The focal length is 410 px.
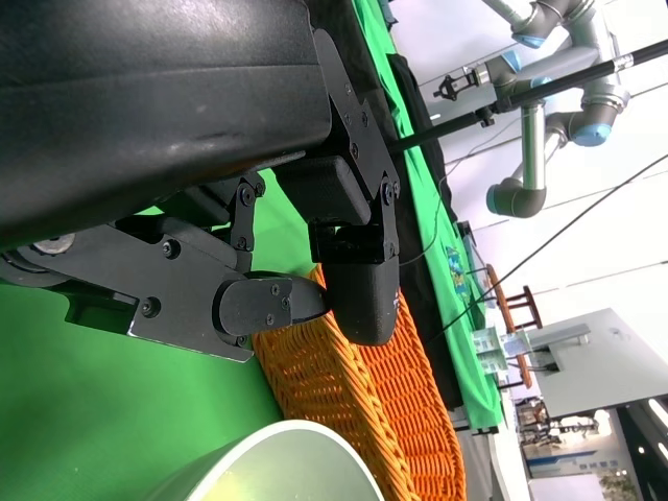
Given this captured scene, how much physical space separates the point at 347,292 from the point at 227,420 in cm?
16.8

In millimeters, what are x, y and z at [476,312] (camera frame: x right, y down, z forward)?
(379, 171, 1145)

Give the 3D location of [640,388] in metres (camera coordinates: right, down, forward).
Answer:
(0.783, 0.359, 1.059)

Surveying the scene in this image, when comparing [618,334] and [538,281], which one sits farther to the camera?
[538,281]

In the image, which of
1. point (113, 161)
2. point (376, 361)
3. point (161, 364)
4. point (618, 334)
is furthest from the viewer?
point (618, 334)

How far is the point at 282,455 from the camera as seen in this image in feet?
0.626

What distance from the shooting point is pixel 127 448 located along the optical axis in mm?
195

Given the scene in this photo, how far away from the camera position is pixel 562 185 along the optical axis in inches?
66.96

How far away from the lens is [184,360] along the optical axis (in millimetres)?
244

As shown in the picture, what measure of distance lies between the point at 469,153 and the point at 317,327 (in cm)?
162.5

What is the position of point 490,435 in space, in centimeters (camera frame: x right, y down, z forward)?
(37.5, 46.3, 102.2)

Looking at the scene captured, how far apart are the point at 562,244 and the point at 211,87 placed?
193.8 centimetres

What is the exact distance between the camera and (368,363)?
0.441 meters

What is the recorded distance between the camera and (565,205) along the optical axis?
5.662 ft

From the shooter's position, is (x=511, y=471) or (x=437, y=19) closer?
(x=511, y=471)

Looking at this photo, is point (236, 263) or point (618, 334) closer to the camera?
point (236, 263)

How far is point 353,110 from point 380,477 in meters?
0.242

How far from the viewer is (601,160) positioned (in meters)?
1.637

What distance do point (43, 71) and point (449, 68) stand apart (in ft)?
6.255

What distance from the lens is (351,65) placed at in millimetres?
815

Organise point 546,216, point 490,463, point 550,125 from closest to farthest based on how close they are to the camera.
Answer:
point 490,463 < point 550,125 < point 546,216

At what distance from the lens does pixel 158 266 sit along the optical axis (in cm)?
8.3

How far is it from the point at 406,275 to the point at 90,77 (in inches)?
34.42
